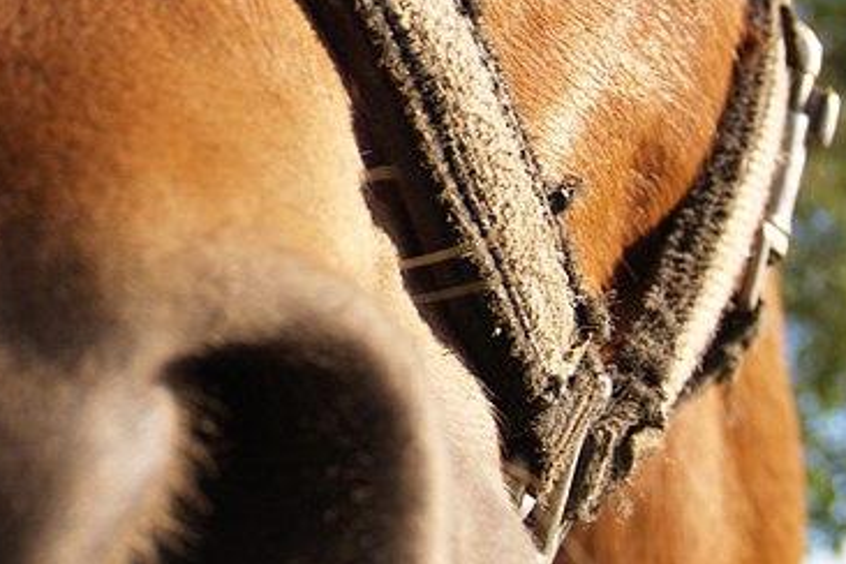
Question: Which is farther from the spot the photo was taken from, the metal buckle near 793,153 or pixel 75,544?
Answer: The metal buckle near 793,153 sits farther back.

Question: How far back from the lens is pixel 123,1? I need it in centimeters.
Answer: Roughly 27.3 cm.

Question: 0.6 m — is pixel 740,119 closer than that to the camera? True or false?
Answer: true

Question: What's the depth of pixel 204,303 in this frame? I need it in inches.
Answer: 9.6 in, roughly.

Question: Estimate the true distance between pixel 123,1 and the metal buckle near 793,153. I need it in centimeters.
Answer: Roughly 20.8 cm in a straight line.

